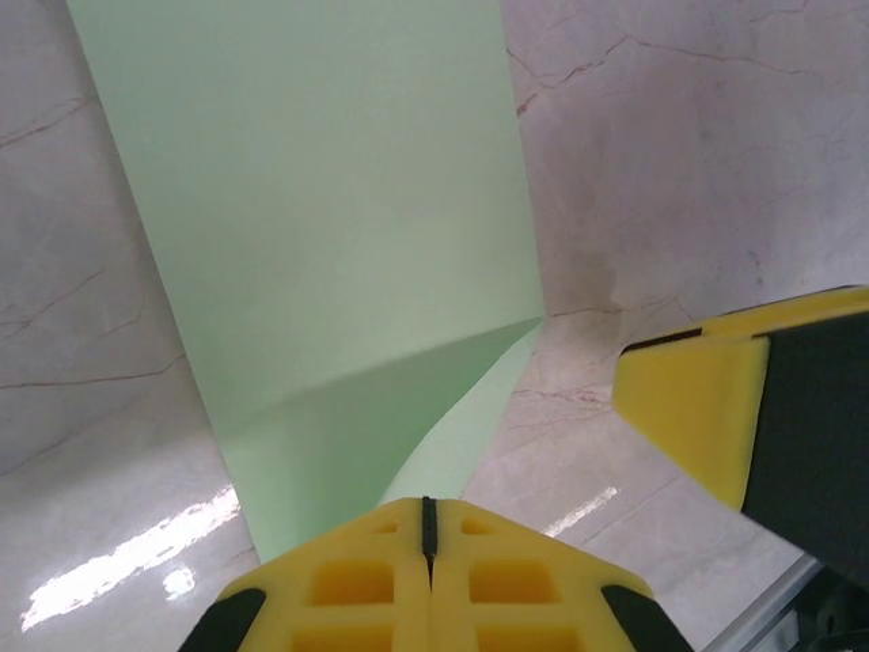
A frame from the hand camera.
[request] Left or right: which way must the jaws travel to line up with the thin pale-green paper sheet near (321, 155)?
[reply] left
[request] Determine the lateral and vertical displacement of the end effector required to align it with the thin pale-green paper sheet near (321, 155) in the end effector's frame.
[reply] left by 25 mm, then up by 54 mm
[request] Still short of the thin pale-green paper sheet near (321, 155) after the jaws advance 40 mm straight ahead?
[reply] yes
